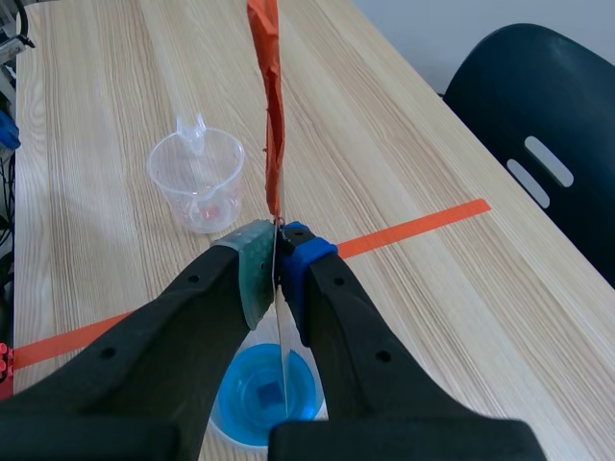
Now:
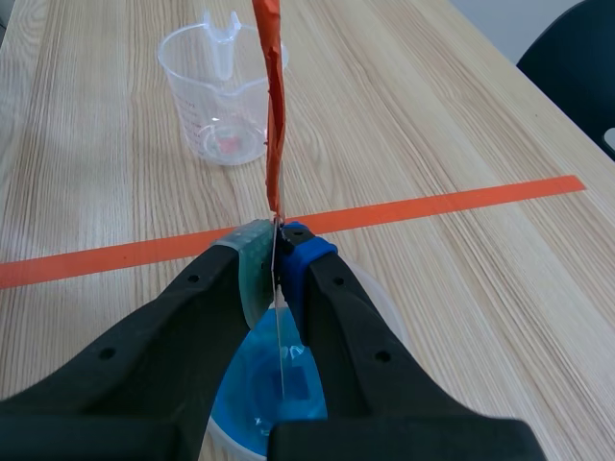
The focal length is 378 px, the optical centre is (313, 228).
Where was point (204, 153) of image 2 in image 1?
[191, 223]
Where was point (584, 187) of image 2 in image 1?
[489, 208]
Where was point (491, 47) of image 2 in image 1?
[420, 82]
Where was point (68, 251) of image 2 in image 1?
[104, 317]
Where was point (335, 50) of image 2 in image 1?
[287, 107]
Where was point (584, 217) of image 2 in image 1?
[487, 234]
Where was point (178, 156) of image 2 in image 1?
[171, 227]
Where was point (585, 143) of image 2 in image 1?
[493, 166]
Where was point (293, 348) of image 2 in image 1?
[269, 368]
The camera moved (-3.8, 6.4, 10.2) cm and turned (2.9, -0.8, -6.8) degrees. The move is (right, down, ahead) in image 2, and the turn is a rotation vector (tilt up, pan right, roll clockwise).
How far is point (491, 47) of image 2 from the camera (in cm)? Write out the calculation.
Match in image 1: (420, 82)
Lens distortion: small
Corrected for the turn = (420, 82) rotated by (-2.9, 0.8, 6.8) degrees = (439, 117)
Parallax in y = 117 - 47 = 70 px
Pixels from centre = 117 - 228 = -111 px
Depth = (focal length * move down - pixels from centre * move ahead) / parallax = (378 * 6.4 - (-111) * 10.2) / 70 = (2419.2 - (-1132.2)) / 70 = 3551.4 / 70 = 50.7 cm
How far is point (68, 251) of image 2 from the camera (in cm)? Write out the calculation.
Match in image 1: (104, 317)
Lens distortion: small
Corrected for the turn = (104, 317) rotated by (-2.9, 0.8, 6.8) degrees = (98, 311)
Parallax in y = 311 - 251 = 60 px
Pixels from centre = 311 - 228 = 83 px
Depth = (focal length * move down - pixels from centre * move ahead) / parallax = (378 * 6.4 - 83 * 10.2) / 60 = (2419.2 - 846.6) / 60 = 1572.6 / 60 = 26.2 cm
